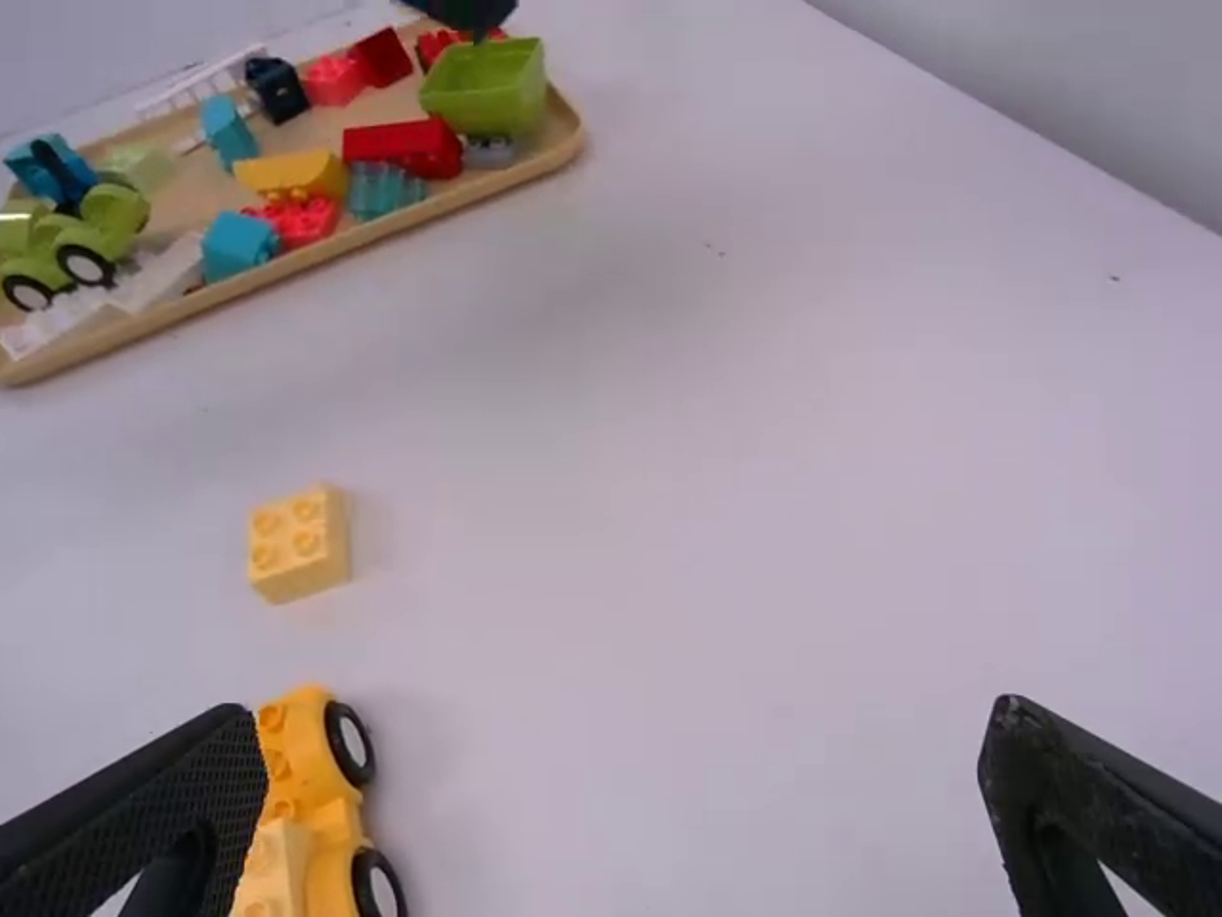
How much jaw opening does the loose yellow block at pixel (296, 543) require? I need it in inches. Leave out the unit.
1.5
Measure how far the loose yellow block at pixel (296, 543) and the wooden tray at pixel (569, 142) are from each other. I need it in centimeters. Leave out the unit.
28.6
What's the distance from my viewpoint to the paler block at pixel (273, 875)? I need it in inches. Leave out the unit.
7.5
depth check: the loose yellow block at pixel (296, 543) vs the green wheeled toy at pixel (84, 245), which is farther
green wheeled toy
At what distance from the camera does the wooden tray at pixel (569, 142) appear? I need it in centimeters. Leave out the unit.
43.7
